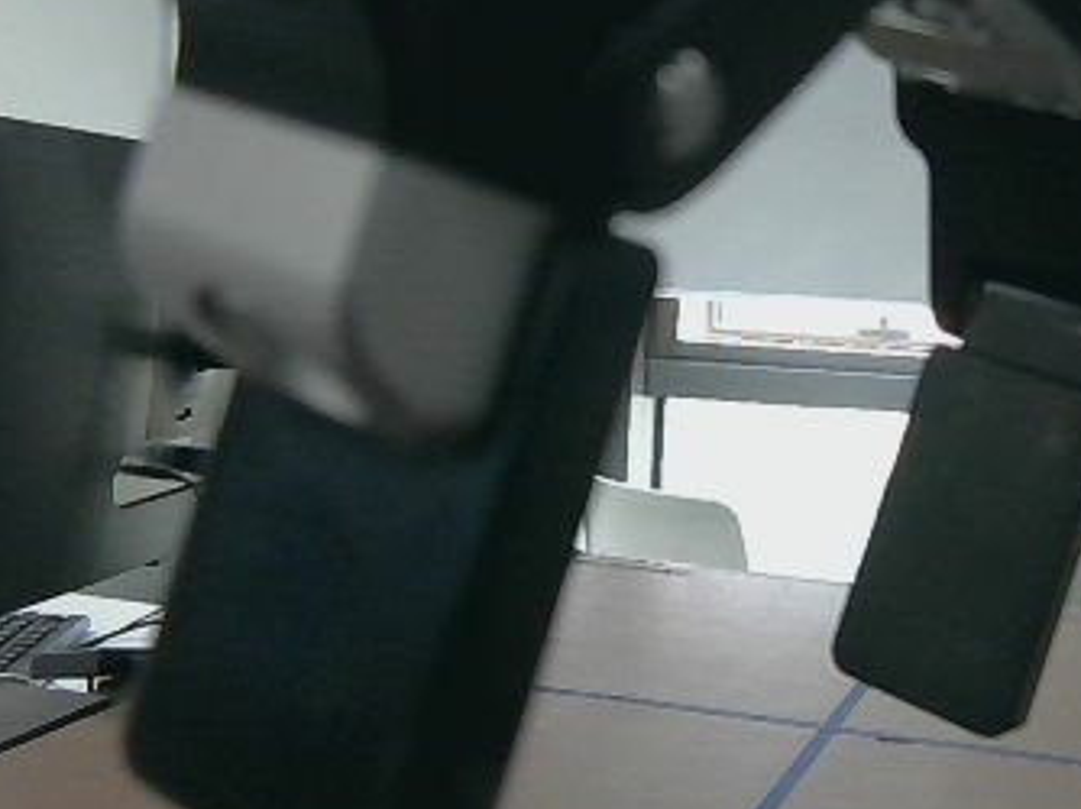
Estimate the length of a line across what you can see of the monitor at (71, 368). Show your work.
Physical size ≈ 30.9 cm
Opposite edges: (49, 594), (95, 133)
Size in pixels = √((95 − 49)² + (594 − 133)²) = 463 px
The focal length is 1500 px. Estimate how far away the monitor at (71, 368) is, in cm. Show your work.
Depth = focal length × physical size ÷ size in pixels = 1500 × 30.9 ÷ 463 = 100.1 cm
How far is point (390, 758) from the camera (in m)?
0.10
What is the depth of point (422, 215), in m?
0.09
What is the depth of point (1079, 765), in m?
0.87
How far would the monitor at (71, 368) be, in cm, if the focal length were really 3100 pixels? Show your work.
Depth = focal length × physical size ÷ size in pixels = 3100 × 30.9 ÷ 463 = 206.9 cm
